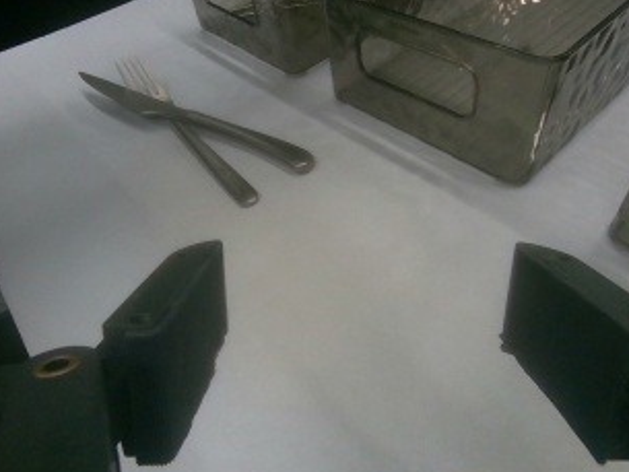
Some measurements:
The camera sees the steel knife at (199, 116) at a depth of 0.32 m.
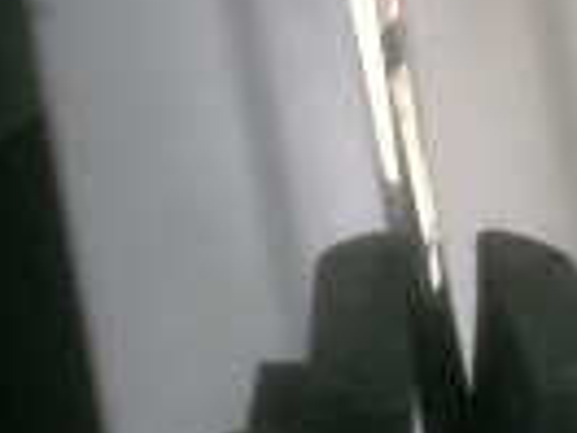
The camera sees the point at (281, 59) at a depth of 0.17 m.
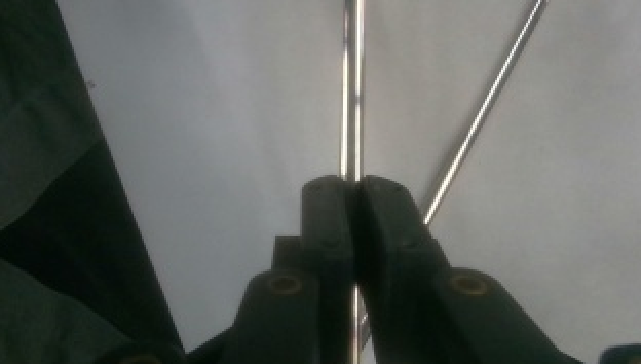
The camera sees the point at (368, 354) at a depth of 0.17 m.
